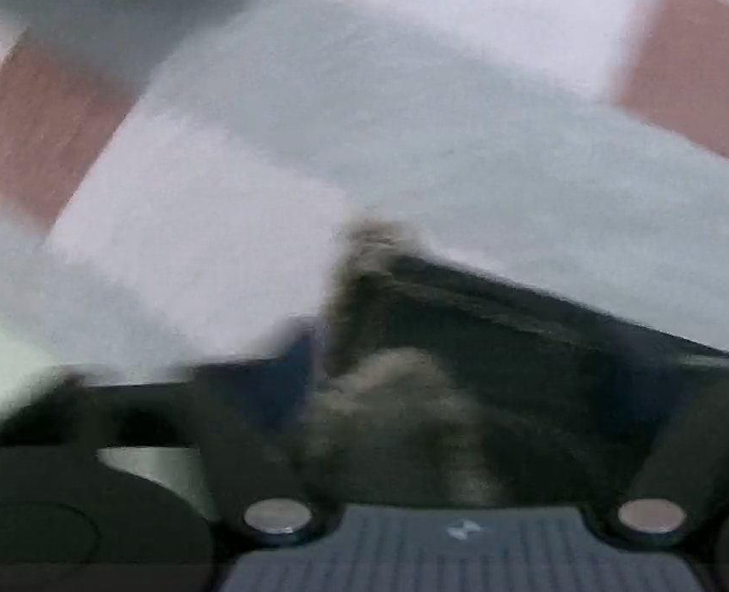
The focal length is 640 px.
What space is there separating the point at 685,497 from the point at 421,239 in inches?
4.38

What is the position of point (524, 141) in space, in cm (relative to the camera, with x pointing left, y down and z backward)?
(-4.5, -4.3, -17.0)

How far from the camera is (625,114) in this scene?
0.559 feet

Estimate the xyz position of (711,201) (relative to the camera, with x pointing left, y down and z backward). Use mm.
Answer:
(-99, -25, -161)

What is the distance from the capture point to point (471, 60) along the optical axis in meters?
0.18

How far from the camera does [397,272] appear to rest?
0.16m

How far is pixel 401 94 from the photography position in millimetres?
177

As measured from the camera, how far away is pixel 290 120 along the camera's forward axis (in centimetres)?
17.7

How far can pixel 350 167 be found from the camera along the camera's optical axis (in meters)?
0.17

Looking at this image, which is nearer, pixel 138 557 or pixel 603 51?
pixel 138 557

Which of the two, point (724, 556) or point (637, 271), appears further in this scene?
point (637, 271)

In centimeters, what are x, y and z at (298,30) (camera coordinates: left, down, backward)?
(2.2, -8.2, -18.6)

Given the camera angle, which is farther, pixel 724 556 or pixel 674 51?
pixel 674 51

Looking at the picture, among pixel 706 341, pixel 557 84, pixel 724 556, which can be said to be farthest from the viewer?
pixel 557 84

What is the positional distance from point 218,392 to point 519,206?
4.01 inches

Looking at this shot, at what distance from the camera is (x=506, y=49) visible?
17.9 cm

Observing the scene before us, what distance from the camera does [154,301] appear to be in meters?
0.17

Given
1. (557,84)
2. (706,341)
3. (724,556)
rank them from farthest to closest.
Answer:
(557,84) → (706,341) → (724,556)

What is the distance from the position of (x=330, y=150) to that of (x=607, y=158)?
0.08 metres

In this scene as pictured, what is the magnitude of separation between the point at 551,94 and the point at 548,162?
2.3cm

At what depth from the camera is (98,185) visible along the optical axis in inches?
6.92

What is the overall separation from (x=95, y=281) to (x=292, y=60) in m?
0.09

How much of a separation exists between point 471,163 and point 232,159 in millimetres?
67
